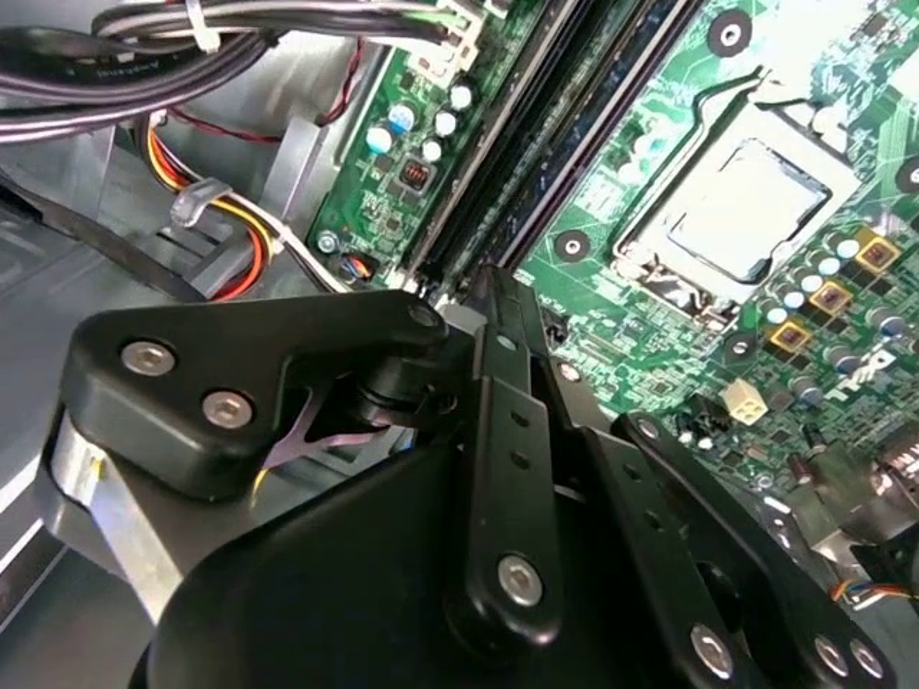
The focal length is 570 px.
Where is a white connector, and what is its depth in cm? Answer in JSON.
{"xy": [744, 402], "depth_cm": 20.8}
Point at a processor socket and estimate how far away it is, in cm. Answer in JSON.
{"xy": [751, 185], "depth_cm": 17.3}
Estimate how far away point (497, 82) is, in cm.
16.3
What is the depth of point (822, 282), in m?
0.18
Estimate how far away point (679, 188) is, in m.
0.18
